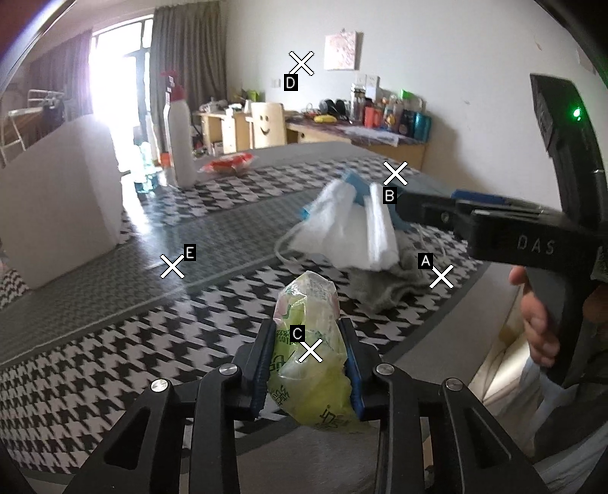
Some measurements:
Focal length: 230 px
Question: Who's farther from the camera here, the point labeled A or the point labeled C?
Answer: point labeled A

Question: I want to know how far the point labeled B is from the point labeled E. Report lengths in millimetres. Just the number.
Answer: 430

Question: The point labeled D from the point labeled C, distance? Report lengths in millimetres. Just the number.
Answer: 2120

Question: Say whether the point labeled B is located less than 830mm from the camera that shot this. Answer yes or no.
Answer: yes

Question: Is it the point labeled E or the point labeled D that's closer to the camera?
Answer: point labeled E

